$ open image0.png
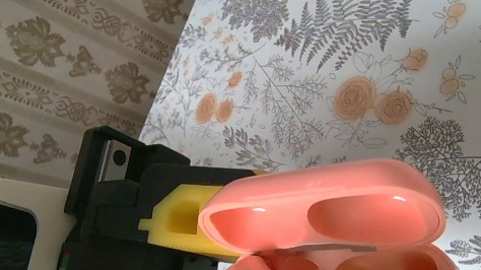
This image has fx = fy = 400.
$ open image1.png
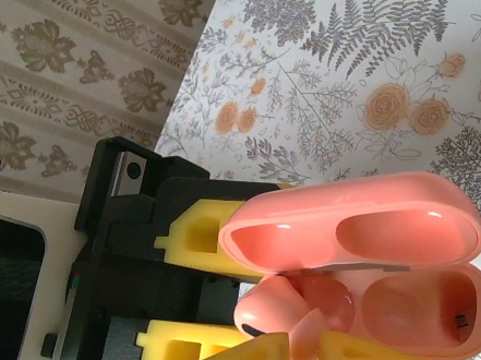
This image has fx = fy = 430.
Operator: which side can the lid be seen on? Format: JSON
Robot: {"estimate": "right"}
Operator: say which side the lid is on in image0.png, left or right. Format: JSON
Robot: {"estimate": "right"}
